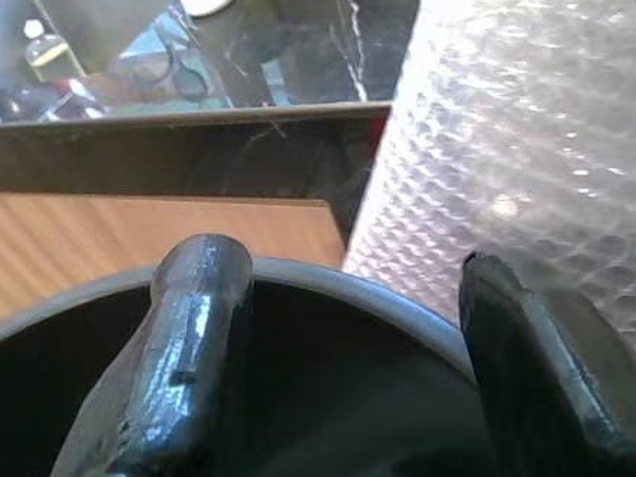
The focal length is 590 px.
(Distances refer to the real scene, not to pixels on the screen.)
The spot at (x=586, y=20) and the spot at (x=625, y=91) sit about 2 centimetres from each other.
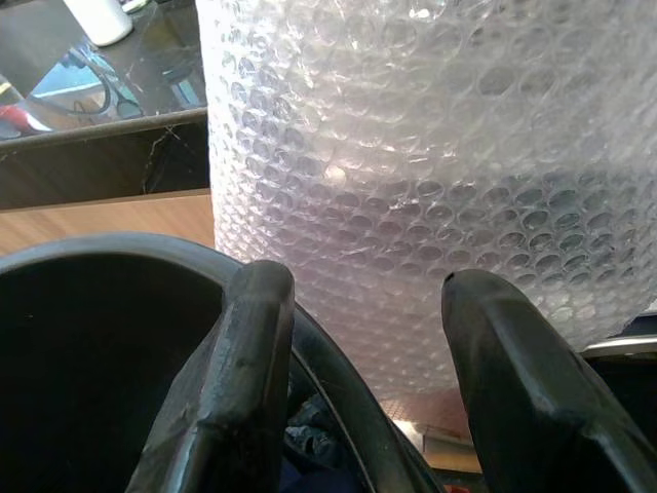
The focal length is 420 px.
The spot at (x=589, y=282) and the spot at (x=409, y=447) sit about 11 centimetres from each other.
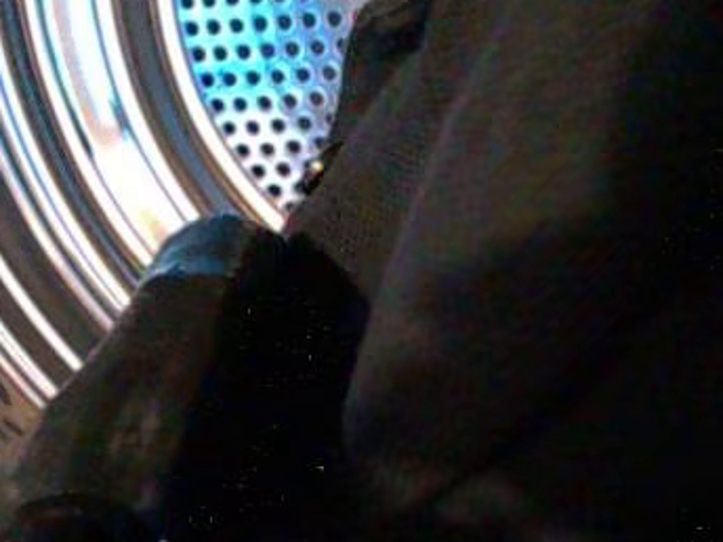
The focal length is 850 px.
The spot at (x=528, y=299) and the spot at (x=354, y=482) sit about 2 centimetres from each other.
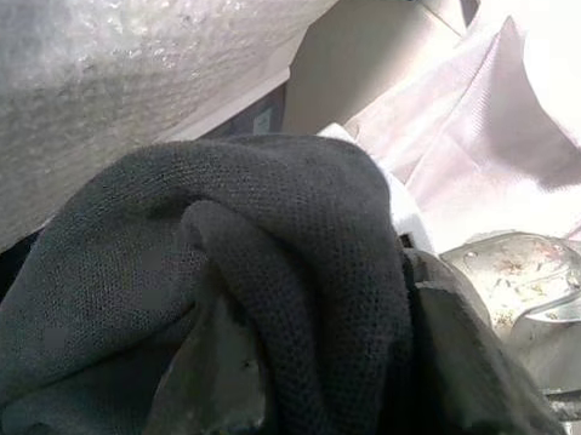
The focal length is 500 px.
The spot at (x=239, y=99) and the spot at (x=39, y=398) sit about 24 centimetres from each other.
